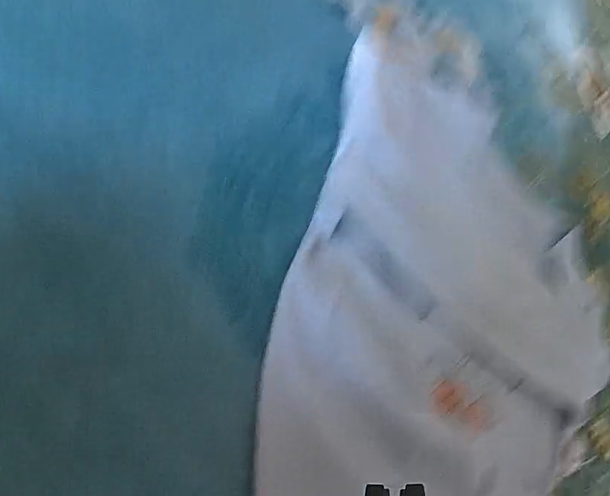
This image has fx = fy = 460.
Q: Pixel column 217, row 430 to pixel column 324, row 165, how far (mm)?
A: 153 mm
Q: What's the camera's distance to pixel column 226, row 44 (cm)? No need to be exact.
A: 24 cm
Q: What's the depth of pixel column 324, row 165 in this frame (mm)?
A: 260 mm
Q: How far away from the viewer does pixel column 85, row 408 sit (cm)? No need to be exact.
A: 17 cm
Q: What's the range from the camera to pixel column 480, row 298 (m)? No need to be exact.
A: 0.31 m
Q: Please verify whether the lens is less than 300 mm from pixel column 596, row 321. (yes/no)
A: No
